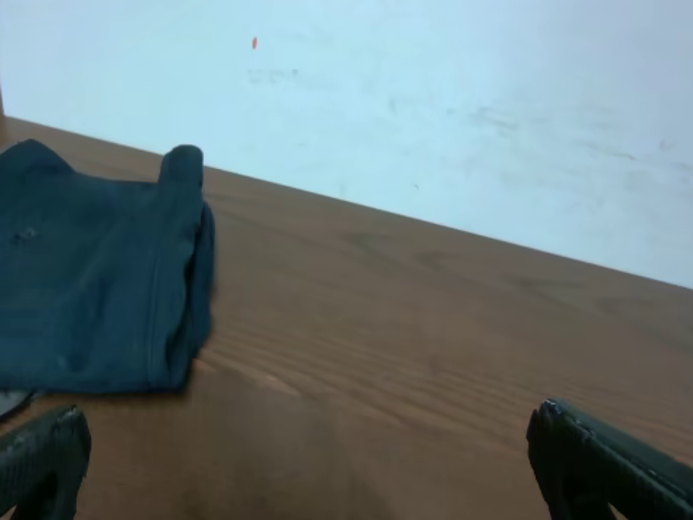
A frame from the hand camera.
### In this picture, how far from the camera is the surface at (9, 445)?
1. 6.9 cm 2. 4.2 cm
1.

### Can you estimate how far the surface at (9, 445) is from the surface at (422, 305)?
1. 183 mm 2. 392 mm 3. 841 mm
2.

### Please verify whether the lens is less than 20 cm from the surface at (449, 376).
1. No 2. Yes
1.

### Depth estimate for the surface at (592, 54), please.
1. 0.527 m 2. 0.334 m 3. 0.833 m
1.

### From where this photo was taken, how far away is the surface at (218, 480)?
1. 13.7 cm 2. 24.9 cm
2.

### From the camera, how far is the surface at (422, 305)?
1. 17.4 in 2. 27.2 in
1.

